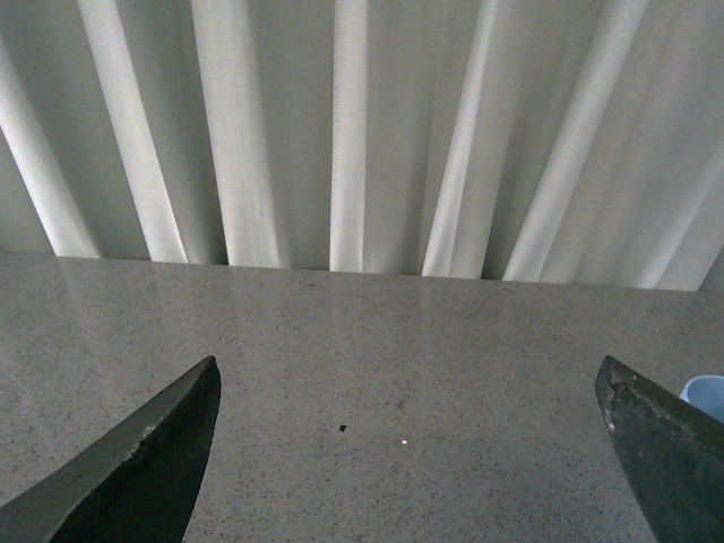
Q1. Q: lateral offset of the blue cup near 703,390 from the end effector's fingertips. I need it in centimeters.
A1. 26.2 centimeters right

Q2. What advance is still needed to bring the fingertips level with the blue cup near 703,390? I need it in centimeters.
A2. 18.4 centimeters

